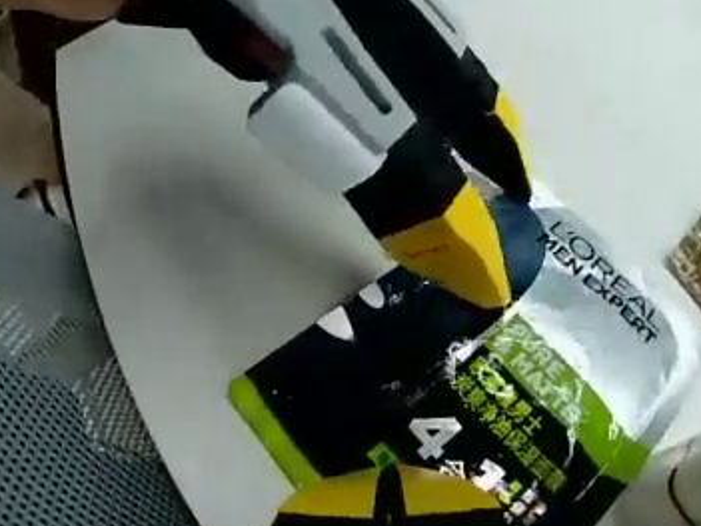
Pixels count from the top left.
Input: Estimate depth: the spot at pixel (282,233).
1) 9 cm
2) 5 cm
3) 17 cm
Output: 3
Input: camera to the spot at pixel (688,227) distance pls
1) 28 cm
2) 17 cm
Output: 2
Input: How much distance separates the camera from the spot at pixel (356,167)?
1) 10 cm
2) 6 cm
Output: 1
